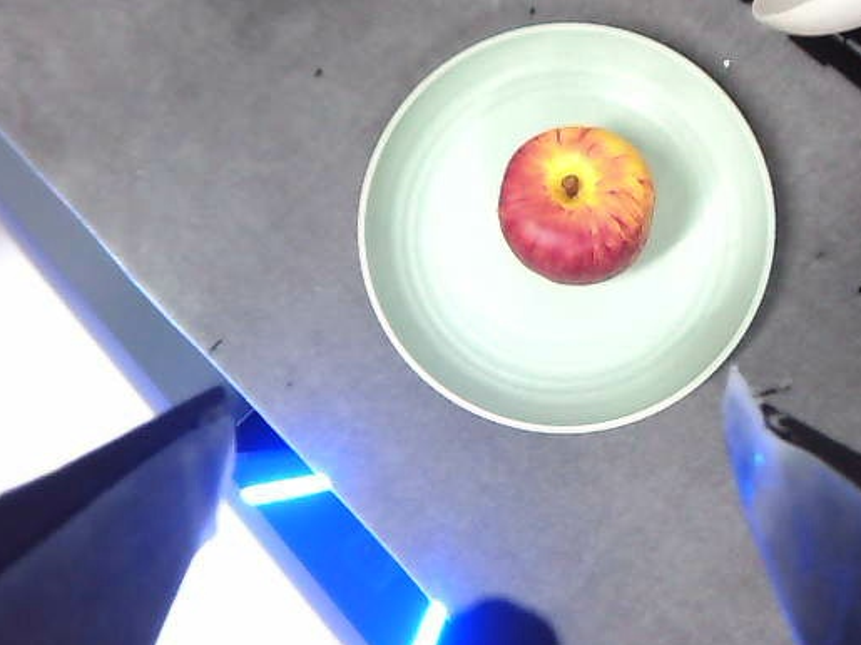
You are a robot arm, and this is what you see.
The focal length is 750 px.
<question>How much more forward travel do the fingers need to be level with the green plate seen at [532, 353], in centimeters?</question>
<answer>22.2cm more.</answer>
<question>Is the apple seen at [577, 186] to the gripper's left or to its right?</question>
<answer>Hmm, right.</answer>
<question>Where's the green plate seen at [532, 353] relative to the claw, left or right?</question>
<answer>My answer: right.</answer>
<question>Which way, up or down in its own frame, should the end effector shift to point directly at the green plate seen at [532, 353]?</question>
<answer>Move down.</answer>
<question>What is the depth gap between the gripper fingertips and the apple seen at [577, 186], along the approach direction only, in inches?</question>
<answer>About 7.7in along the axis.</answer>
